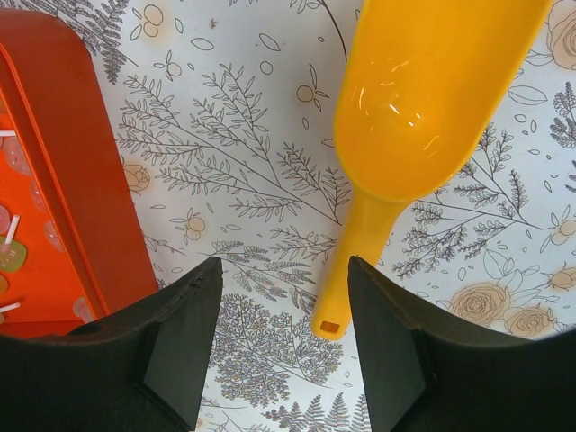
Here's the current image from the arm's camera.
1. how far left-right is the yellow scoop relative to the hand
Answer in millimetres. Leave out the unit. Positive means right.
+62
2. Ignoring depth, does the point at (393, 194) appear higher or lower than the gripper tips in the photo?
higher
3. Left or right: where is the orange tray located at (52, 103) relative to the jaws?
left
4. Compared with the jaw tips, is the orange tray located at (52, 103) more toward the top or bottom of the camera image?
top
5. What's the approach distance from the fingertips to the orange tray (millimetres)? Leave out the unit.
45
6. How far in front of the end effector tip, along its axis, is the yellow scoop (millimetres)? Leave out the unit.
62
